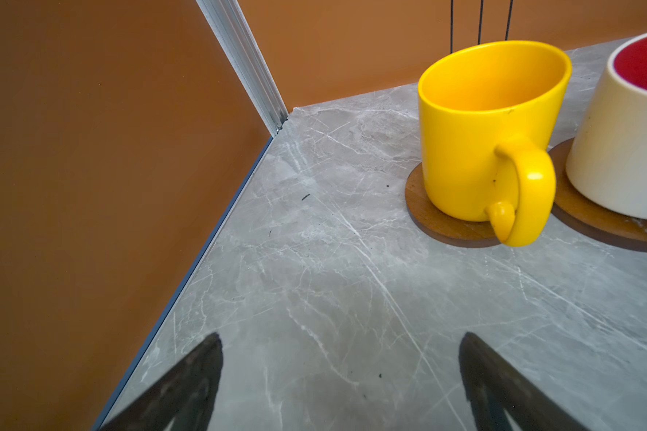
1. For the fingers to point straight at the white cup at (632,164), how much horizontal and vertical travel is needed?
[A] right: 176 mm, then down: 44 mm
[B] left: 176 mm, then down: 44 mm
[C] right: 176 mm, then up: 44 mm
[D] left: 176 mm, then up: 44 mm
C
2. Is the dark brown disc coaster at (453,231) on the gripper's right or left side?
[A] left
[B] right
B
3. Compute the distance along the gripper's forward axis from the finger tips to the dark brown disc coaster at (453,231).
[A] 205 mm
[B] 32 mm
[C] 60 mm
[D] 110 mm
D
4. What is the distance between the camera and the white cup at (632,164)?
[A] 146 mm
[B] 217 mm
A
